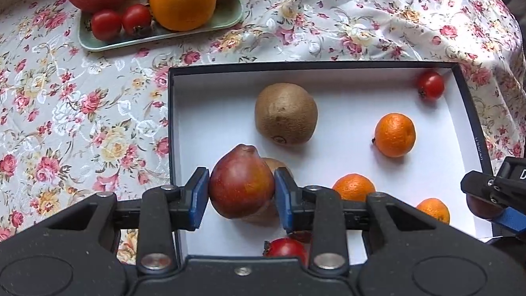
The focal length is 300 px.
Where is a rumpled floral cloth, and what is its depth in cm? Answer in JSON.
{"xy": [24, 124], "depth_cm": 24.0}
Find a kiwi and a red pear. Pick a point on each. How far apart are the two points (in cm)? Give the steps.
Kiwi: pixel (286, 113), depth ≈ 22.7 cm
Red pear: pixel (241, 184), depth ≈ 13.3 cm
Gap across the image ≈ 4.6 cm
Depth gap = 22.7 − 13.3 = 9.4 cm
Distance = √(gap across the image² + depth gap²) = √(4.6² + 9.4²) = 10.5 cm
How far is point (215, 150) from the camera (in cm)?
25.3
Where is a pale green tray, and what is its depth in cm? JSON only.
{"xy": [229, 22], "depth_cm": 31.1}
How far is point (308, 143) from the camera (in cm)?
26.4
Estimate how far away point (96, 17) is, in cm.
26.7
